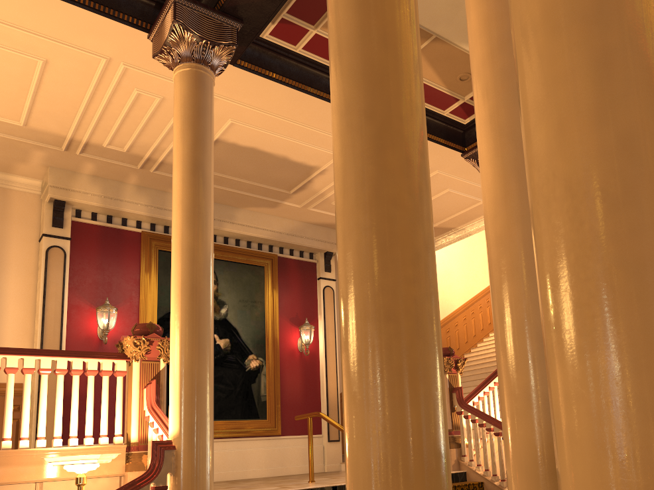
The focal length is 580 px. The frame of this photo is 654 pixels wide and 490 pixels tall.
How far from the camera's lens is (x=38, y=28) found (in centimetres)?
657

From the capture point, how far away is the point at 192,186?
521 centimetres

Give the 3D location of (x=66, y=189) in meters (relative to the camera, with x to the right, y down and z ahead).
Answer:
(-3.88, -0.77, 9.25)

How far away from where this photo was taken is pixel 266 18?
5.84 m

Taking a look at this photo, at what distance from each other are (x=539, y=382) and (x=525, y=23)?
1.34m

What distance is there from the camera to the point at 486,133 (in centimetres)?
268

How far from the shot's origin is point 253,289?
35.6 feet

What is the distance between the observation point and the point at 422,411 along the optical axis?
1723 millimetres

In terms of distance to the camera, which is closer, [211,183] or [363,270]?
[363,270]

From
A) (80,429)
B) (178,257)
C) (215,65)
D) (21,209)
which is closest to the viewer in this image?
(178,257)

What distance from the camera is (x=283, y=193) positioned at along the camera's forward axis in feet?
33.8

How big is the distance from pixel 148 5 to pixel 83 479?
4.32 m

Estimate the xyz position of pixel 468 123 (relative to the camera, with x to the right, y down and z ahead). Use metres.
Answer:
(1.92, -1.63, 8.12)

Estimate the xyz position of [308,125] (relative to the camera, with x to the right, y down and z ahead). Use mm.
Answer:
(-262, -1598, 8328)

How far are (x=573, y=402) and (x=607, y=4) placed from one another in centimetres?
89

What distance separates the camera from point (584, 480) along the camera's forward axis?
1095 millimetres

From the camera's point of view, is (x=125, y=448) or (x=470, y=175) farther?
(x=470, y=175)

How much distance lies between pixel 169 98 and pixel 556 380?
7.24 metres

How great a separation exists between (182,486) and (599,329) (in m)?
3.99

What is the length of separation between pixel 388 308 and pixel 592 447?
2.75 feet

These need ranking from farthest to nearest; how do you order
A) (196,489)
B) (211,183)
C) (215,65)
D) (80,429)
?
(80,429) > (215,65) > (211,183) > (196,489)

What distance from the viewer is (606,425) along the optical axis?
1.08m

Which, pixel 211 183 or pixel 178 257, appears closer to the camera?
pixel 178 257
